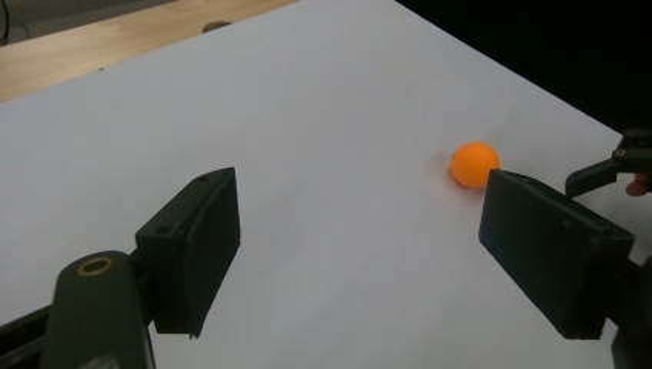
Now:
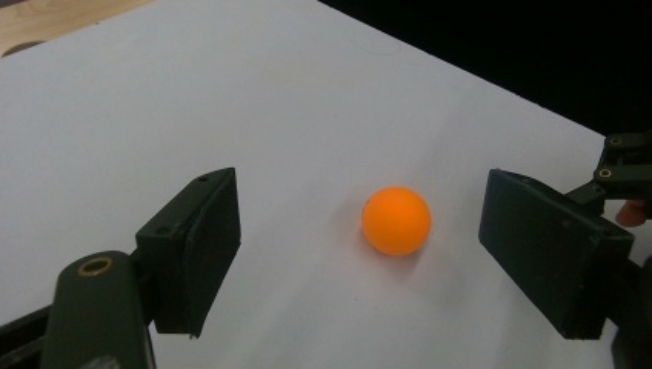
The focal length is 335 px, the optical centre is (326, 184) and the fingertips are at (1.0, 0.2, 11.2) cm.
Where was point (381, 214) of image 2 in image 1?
[466, 159]
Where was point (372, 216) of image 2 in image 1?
[460, 160]
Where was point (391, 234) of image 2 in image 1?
[472, 171]
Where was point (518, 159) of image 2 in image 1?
[564, 147]
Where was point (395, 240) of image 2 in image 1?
[475, 176]
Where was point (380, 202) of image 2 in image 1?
[465, 151]
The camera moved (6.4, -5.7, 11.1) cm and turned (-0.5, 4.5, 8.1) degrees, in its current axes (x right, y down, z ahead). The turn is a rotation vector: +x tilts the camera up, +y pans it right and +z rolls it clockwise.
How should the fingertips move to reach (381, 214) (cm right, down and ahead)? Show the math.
In image 1: (466, 159)
Lens distortion: small
With the camera's turn undone = (466, 159) rotated by (0.5, -4.5, -8.1) degrees = (431, 140)
Disparity in y = 140 − 214 = -74 px
Pixels from centre = 140 − 184 = -44 px
Depth = (focal length × move down − pixels from centre × move ahead) / disparity = (335 × (-5.7) − (-44) × 11.1) / (-74) = (-1909.5 − (-488.4)) / (-74) = -1421.1 / (-74) = 19.2 cm
Right of the camera = (x − centre x) × depth / focal length = (381 − 326) × 19.2 / 335 = 3.2 cm
Down from the camera = (y − centre y) × depth / focal length = (214 − 184) × 19.2 / 335 = 1.7 cm
Offset = (right, down, depth) − fingertips = (3.2, 1.7, 19.2) − (1.0, 0.2, 11.2) = (2.2, 1.5, 8.0) cm
Would the fingertips close on that exact spot? no
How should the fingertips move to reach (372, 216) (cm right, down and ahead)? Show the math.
In image 1: (460, 160)
Lens distortion: small
With the camera's turn undone = (460, 160) rotated by (0.5, -4.5, -8.1) degrees = (426, 141)
Disparity in y = 141 − 216 = -75 px
Pixels from centre = 141 − 184 = -43 px
Depth = (focal length × move down − pixels from centre × move ahead) / disparity = (335 × (-5.7) − (-43) × 11.1) / (-75) = (-1909.5 − (-477.3)) / (-75) = -1432.2 / (-75) = 19.1 cm
Right of the camera = (x − centre x) × depth / focal length = (372 − 326) × 19.1 / 335 = 2.6 cm
Down from the camera = (y − centre y) × depth / focal length = (216 − 184) × 19.1 / 335 = 1.8 cm
Offset = (right, down, depth) − fingertips = (2.6, 1.8, 19.1) − (1.0, 0.2, 11.2) = (1.6, 1.6, 7.9) cm
Would the fingertips close on that exact spot? no
